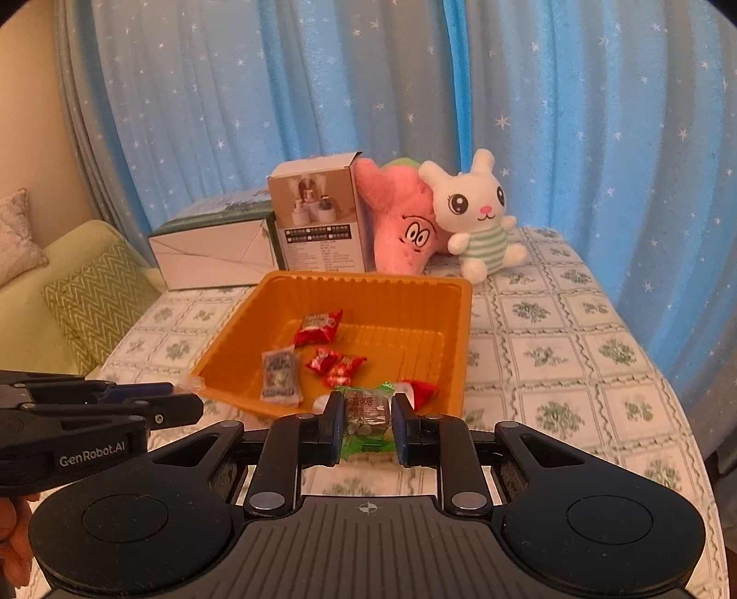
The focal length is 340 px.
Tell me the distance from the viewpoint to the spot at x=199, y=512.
About 49mm.

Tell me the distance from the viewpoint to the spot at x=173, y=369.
About 434mm.

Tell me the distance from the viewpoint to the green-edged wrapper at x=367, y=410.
About 128mm.

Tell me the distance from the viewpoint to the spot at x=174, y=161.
About 948mm.

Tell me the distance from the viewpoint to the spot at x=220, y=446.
About 76mm.

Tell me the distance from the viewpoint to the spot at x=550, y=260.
About 530mm.

